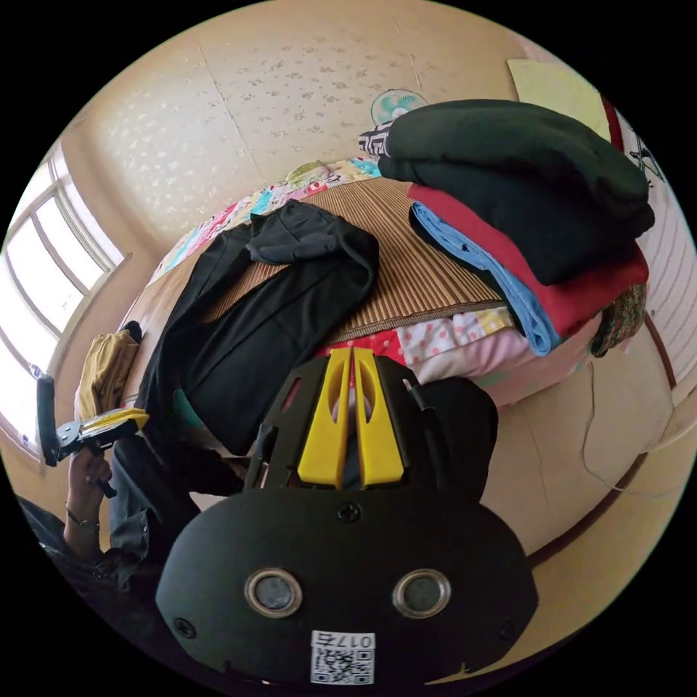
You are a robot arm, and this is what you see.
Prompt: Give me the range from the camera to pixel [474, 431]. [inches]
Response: 7.7

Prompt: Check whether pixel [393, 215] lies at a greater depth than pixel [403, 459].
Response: yes

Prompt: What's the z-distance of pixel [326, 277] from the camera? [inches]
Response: 13.0

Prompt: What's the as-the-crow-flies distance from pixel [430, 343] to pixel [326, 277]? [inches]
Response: 8.0

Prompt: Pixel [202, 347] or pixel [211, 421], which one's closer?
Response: pixel [211, 421]

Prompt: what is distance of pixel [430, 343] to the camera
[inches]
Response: 9.5

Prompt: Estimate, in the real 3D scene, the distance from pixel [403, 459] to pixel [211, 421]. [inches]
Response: 12.5

